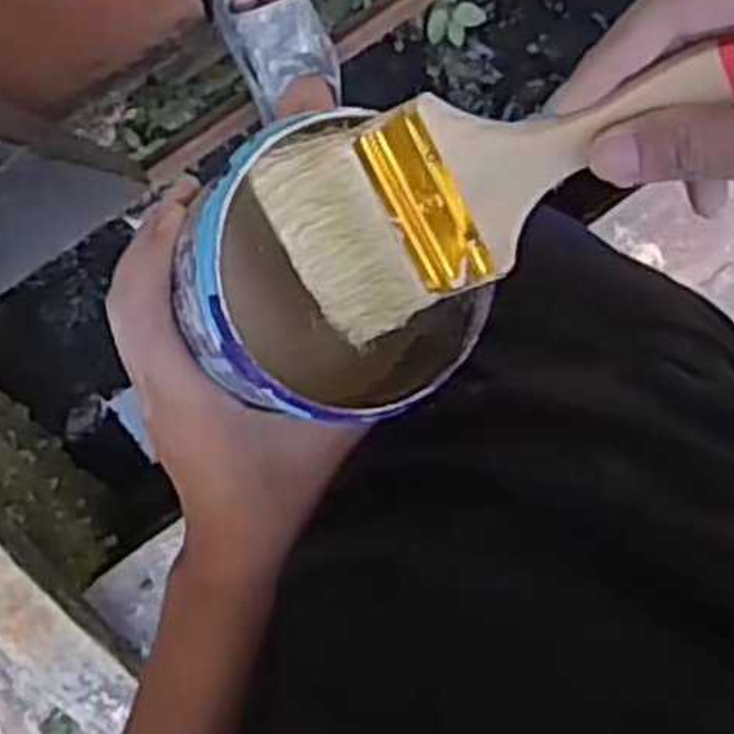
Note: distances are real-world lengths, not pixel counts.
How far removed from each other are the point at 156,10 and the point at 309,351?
2.647ft

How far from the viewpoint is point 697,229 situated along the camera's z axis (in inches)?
57.26

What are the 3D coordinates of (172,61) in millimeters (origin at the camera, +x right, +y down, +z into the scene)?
(-258, -406, 1461)

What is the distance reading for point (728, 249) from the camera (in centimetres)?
146.9

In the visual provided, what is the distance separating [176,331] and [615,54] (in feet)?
0.639

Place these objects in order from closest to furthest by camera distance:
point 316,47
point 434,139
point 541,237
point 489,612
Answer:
1. point 489,612
2. point 434,139
3. point 541,237
4. point 316,47

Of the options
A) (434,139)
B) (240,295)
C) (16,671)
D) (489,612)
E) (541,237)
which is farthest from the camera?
(16,671)

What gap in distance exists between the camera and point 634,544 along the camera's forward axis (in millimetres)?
330

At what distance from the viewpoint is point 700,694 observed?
274mm

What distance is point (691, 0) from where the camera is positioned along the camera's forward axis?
0.321 metres

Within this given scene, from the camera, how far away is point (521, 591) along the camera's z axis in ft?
1.093

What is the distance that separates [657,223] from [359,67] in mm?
562

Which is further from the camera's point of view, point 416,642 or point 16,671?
point 16,671

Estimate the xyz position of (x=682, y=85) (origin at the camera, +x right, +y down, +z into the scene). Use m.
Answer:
(0.097, -0.086, 0.338)

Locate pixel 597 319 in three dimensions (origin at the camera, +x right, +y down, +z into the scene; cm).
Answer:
(12.2, -2.6, 59.0)

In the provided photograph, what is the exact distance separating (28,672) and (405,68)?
1.033 meters

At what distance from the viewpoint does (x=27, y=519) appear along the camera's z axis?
1.456 metres

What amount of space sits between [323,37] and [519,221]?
0.984 m

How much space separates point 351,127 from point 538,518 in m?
0.147

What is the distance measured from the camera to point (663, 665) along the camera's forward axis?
0.937ft

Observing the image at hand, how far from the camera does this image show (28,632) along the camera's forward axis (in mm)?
1369

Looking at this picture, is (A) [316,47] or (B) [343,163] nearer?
(B) [343,163]

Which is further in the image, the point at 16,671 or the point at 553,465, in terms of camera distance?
the point at 16,671
